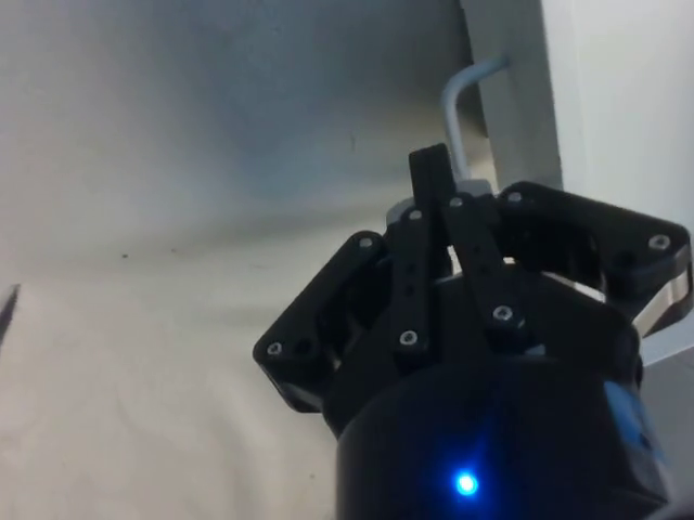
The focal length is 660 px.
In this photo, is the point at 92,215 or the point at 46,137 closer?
the point at 46,137

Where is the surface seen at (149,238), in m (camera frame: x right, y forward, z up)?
(-0.144, 0.476, 0.024)

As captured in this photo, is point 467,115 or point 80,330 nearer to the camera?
point 80,330

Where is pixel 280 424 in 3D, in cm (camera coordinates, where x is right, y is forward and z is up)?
(-6.5, 62.7, -14.5)

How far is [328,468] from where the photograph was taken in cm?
69.4

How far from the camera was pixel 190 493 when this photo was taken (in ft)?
1.983

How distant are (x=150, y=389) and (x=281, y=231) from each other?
0.543 ft

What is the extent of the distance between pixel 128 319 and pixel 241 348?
4.04 inches

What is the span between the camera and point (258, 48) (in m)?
0.455

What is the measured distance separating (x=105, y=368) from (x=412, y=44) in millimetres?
343

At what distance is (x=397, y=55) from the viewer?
0.512 m

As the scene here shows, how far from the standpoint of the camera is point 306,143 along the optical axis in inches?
19.90

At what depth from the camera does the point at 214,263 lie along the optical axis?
51.1cm

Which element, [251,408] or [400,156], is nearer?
[400,156]

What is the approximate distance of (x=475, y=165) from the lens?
1.963 ft

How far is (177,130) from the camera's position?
452 mm

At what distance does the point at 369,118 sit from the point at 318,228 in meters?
0.097
